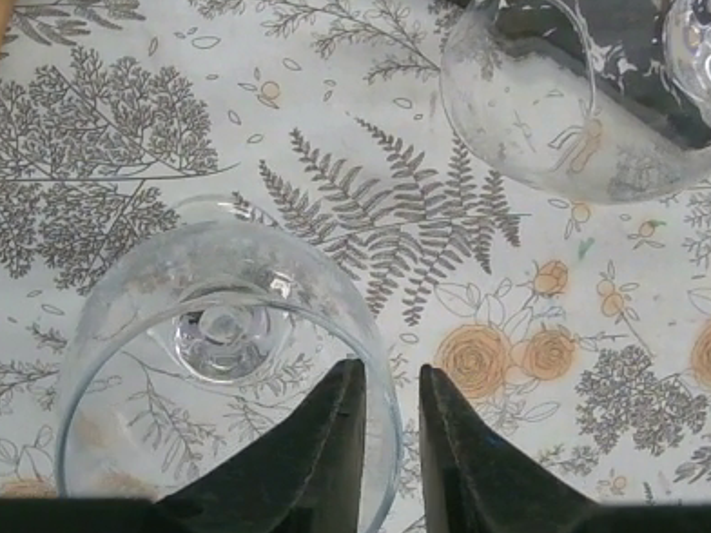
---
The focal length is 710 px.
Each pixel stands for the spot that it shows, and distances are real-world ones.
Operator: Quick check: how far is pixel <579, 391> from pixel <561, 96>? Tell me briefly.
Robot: They're about 23.4 cm apart.
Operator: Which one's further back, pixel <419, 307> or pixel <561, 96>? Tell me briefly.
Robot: My answer is pixel <419, 307>.
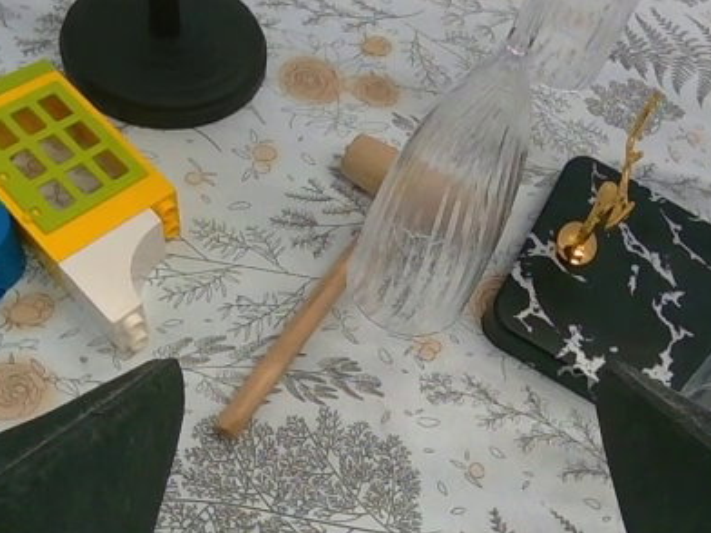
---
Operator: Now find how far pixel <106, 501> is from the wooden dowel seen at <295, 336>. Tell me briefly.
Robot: Around 22.4 cm, point to point.
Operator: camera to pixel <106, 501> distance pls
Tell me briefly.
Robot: Looks like 11.2 cm.
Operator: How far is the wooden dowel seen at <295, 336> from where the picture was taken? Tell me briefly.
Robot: Maybe 33.6 cm.
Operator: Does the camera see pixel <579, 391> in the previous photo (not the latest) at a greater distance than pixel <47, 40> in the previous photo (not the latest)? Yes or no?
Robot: Yes.
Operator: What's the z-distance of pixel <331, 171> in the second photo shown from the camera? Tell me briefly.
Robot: 40.7 cm.
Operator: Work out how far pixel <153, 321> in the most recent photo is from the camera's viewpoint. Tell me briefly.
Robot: About 34.2 cm from the camera.
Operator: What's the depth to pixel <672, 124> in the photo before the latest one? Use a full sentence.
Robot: The camera is 15.7 cm from pixel <672, 124> in the photo before the latest one.
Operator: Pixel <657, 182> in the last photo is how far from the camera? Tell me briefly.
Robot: The depth is 44.8 cm.
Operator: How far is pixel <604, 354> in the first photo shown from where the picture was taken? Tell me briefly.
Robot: Estimated at 36.3 cm.
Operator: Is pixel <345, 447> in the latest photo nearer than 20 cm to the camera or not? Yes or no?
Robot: No.
